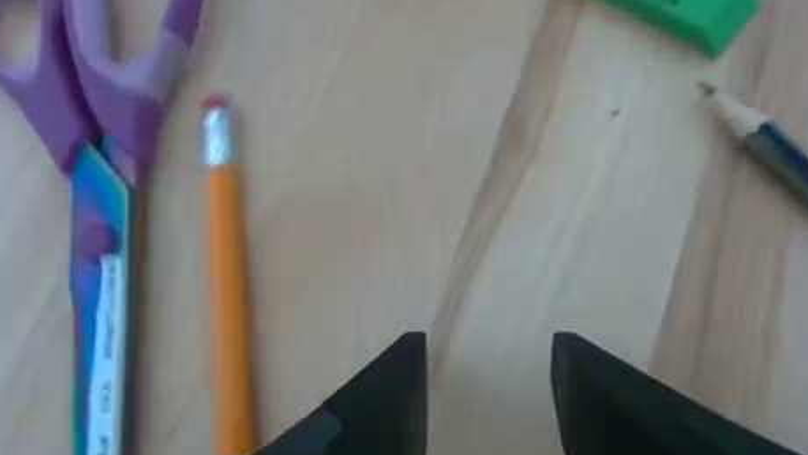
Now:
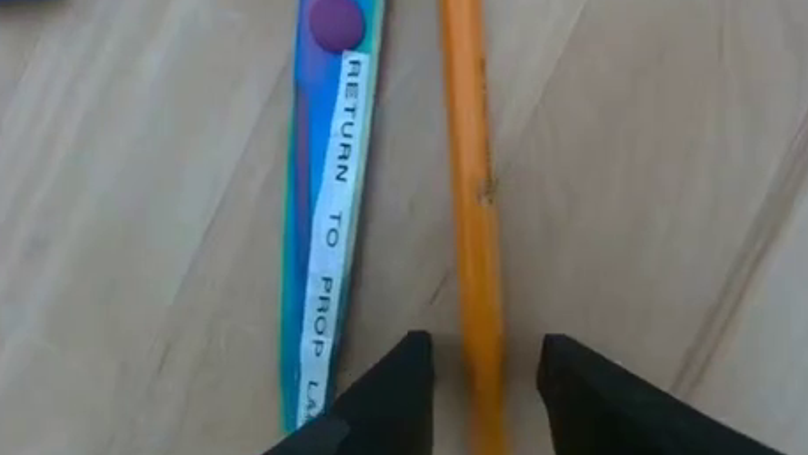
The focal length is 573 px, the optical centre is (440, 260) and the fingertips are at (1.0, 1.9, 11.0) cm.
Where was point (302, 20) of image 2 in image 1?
[73, 245]
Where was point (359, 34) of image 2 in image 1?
[114, 246]
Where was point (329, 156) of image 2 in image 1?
[97, 338]
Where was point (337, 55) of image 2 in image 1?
[98, 264]
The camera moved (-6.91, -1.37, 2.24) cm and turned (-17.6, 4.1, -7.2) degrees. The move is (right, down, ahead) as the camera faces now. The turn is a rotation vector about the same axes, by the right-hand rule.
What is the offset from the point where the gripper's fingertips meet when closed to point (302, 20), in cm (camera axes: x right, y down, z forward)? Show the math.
Match in image 1: (73, 245)
Lens distortion: small
With the camera's turn undone = (73, 245) rotated by (17.6, -4.1, 7.2) degrees = (-1, 0)
Disparity in x = -1 − 302 = -303 px
Pixels from centre = -1 − 440 = -441 px
Depth = (focal length × move right − pixels from centre × move ahead) / disparity = (573 × (-6.91) − (-441) × 2.24) / (-303) = (-3959.43 − (-987.84)) / (-303) = -2971.59 / (-303) = 9.8 cm
Right of the camera = (x − centre x) × depth / focal length = (302 − 440) × 9.8 / 573 = -2.4 cm
Down from the camera = (y − centre y) × depth / focal length = (20 − 260) × 9.8 / 573 = -4.1 cm
Offset = (right, down, depth) − fingertips = (-2.4, -4.1, 9.8) − (1.0, 1.9, 11.0) = (-3.4, -6.0, -1.2) cm
Between the fingers? no
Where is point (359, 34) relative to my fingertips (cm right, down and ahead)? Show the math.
Match in image 1: (114, 246)
Lens distortion: small
With the camera's turn undone = (114, 246) rotated by (17.6, -4.1, 7.2) degrees = (48, 8)
Disparity in x = 48 − 359 = -311 px
Pixels from centre = 48 − 440 = -392 px
Depth = (focal length × move right − pixels from centre × move ahead) / disparity = (573 × (-6.91) − (-392) × 2.24) / (-311) = (-3959.43 − (-878.08)) / (-311) = -3081.35 / (-311) = 9.9 cm
Right of the camera = (x − centre x) × depth / focal length = (359 − 440) × 9.9 / 573 = -1.4 cm
Down from the camera = (y − centre y) × depth / focal length = (34 − 260) × 9.9 / 573 = -3.9 cm
Offset = (right, down, depth) − fingertips = (-1.4, -3.9, 9.9) − (1.0, 1.9, 11.0) = (-2.4, -5.8, -1.1) cm
Between the fingers? no
